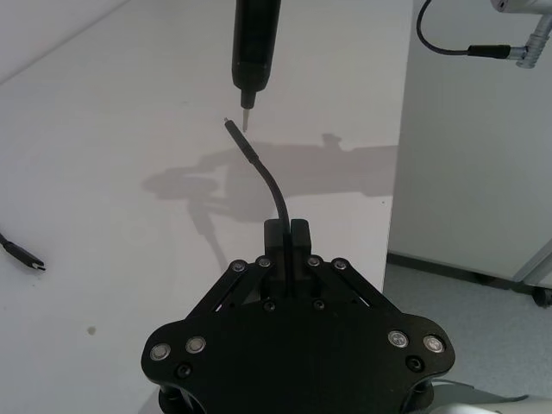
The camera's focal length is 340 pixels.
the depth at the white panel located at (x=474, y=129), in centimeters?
81.1 cm

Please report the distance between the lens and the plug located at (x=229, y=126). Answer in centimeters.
35.0 cm

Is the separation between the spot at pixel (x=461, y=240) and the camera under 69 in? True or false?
true

